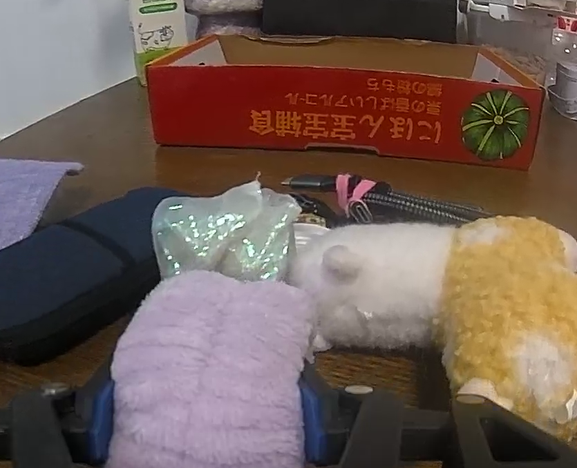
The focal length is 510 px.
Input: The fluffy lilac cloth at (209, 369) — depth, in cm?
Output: 10.7 cm.
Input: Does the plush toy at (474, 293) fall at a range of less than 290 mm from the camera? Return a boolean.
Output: True
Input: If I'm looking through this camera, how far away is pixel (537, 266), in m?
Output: 0.154 m.
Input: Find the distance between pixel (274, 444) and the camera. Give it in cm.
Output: 9.6 cm.
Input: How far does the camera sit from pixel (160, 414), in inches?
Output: 3.8 in.
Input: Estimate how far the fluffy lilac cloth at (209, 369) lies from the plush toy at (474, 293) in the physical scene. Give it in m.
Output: 0.092 m.
